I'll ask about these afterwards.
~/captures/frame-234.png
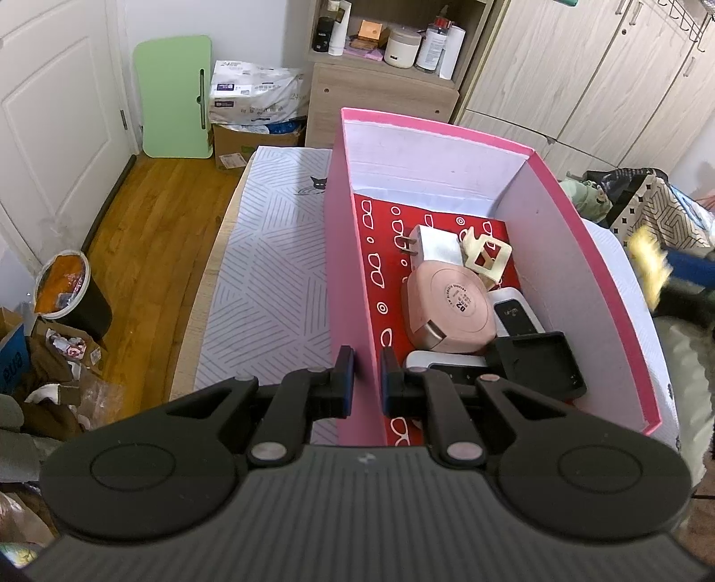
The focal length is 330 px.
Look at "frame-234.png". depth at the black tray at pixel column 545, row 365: 247 millimeters
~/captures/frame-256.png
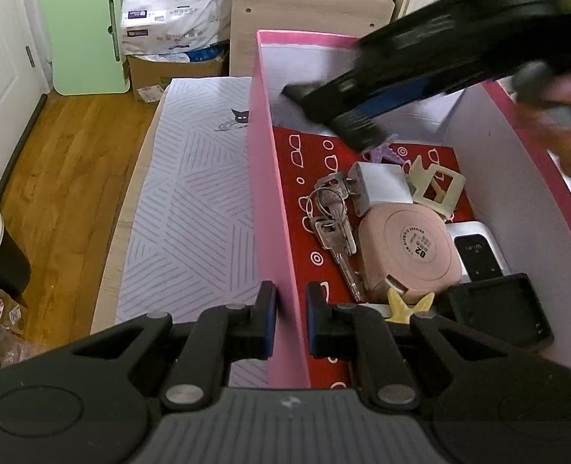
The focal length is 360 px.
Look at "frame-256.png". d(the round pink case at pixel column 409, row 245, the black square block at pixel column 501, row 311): 86 millimeters
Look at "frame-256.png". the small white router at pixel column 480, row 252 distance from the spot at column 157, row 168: 286 millimeters
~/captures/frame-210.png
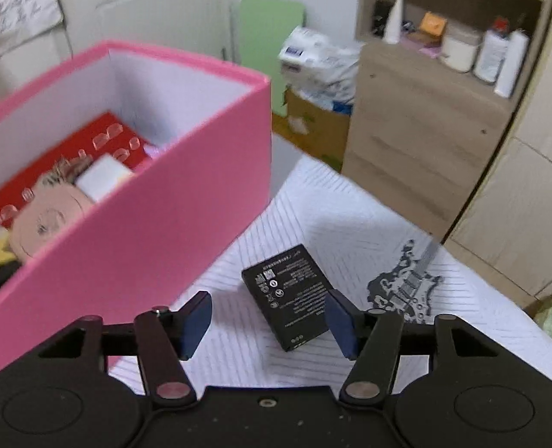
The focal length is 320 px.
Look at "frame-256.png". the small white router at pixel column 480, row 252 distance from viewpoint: 277 millimeters
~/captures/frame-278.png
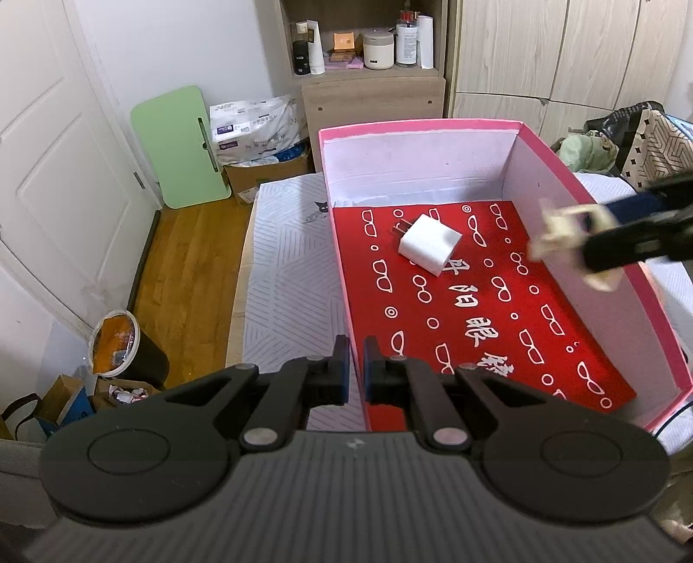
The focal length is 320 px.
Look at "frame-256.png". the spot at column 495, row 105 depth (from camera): 270 millimeters
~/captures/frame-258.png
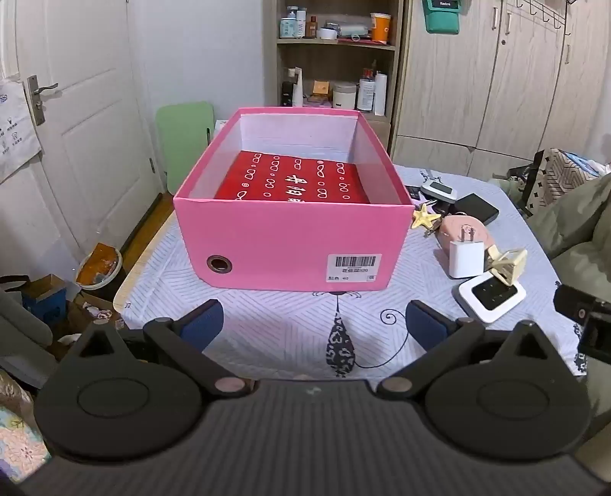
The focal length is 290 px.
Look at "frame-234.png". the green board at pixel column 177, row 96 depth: 1098 millimeters
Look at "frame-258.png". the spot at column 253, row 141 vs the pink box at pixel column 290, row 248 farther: The spot at column 253, row 141
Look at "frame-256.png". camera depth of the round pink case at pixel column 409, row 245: 250 millimeters
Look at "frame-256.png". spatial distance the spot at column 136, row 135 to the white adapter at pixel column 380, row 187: 1173 millimeters
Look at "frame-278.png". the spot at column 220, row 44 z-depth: 972 millimeters
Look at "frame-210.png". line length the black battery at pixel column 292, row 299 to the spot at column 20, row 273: 157 millimeters
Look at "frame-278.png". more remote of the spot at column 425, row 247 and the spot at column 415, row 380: The spot at column 425, row 247
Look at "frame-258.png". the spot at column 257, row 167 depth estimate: 436 millimeters
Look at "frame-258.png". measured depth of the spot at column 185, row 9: 1032 millimeters
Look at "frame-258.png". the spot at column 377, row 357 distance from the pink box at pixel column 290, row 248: 128 millimeters
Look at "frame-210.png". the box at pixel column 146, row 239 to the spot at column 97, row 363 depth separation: 83 millimeters
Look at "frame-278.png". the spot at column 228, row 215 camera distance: 1391 millimeters
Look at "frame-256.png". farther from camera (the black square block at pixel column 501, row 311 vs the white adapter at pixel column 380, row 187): The white adapter
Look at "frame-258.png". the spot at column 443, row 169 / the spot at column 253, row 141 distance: 1031 millimeters
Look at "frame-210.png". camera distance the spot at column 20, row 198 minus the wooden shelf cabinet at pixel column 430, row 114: -584 millimeters
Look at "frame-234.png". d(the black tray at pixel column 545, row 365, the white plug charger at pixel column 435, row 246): 143 millimeters
